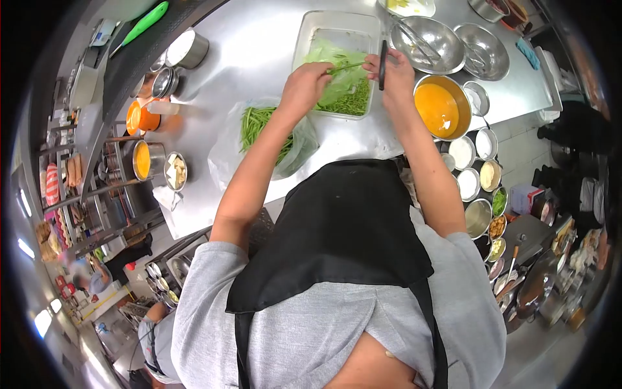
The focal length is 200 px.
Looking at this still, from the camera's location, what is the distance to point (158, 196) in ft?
2.617

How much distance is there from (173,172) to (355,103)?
787 mm

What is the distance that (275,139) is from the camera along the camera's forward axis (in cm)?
35.7

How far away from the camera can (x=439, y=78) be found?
1.501 feet

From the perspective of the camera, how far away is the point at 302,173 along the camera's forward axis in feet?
2.294

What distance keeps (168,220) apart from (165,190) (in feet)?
0.583

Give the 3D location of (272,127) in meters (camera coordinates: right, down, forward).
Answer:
(-0.082, -0.135, 0.354)

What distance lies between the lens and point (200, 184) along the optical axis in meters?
0.780

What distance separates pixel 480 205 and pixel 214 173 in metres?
0.992

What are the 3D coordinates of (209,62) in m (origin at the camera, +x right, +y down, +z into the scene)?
(-0.463, -0.591, 0.622)

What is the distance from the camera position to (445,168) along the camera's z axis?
0.319m

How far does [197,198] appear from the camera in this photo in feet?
2.624

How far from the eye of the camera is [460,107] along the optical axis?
44.5 centimetres

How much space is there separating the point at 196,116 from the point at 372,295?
891 millimetres

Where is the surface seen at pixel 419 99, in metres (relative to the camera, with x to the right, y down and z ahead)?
(0.308, -0.296, 0.484)

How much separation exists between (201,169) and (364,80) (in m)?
0.728

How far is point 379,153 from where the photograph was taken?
0.601 meters

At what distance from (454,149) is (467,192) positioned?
18.7 cm
